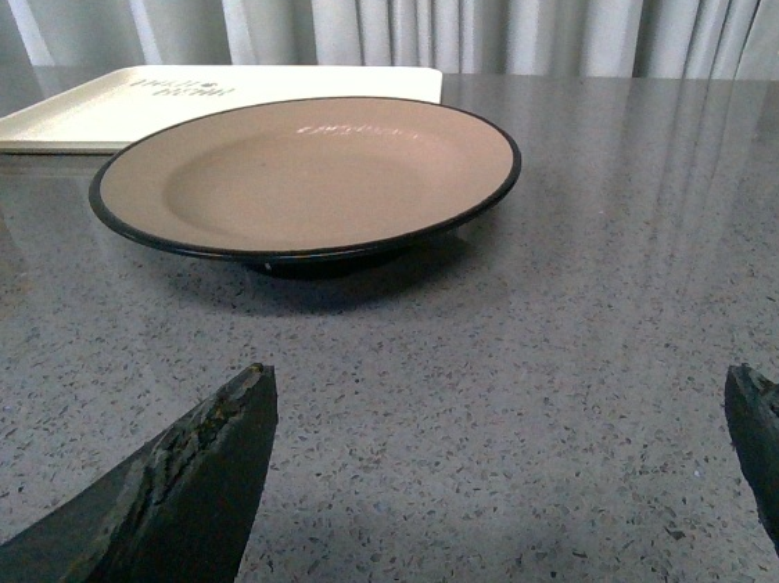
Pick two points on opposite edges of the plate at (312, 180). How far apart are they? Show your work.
Real size ≈ 21.1 cm
Edge pixels: (90, 196), (520, 165)
Size in the image = sqrt((520 - 90)^2 + (196 - 165)^2) = 431 px
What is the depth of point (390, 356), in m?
0.234
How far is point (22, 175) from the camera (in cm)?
40.9
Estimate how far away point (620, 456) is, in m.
0.190
